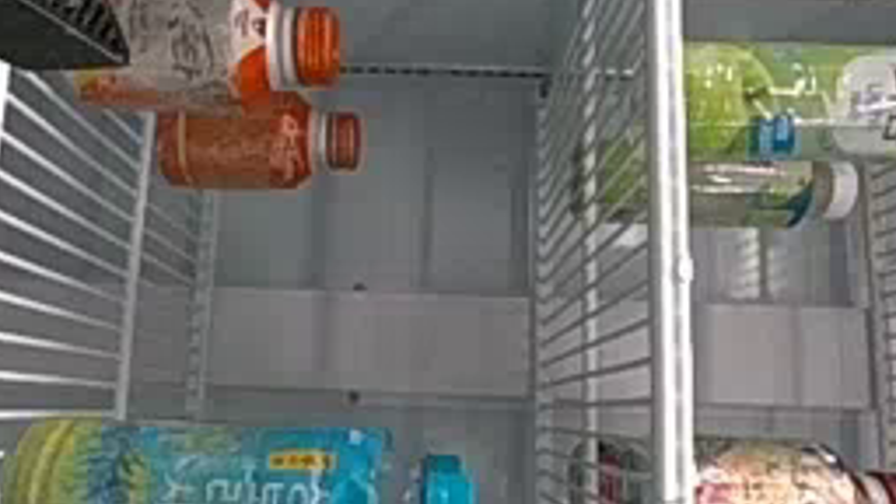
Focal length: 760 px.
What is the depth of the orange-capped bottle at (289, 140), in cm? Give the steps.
Actual span ≈ 13.3 cm
Endpoints: (158, 162), (362, 128)
Span in pixels = √((362 - 158)² + (162 - 128)²) = 207 px
Depth = focal length × actual span / span in pixels = 760 × 13.3 / 207 = 48.8 cm
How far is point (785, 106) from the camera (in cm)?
33.2
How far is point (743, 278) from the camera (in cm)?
64.8
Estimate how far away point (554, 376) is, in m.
0.592
